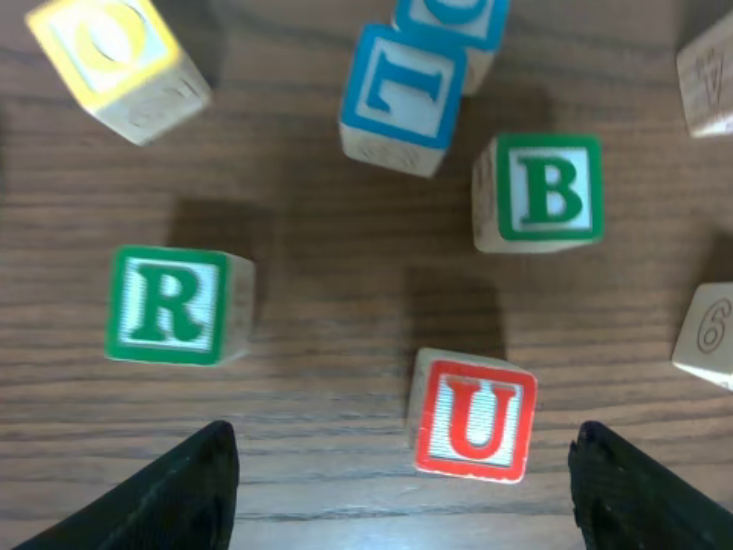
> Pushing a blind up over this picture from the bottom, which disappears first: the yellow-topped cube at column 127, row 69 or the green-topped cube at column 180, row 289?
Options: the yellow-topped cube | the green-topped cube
the green-topped cube
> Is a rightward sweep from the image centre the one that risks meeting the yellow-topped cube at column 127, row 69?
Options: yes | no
no
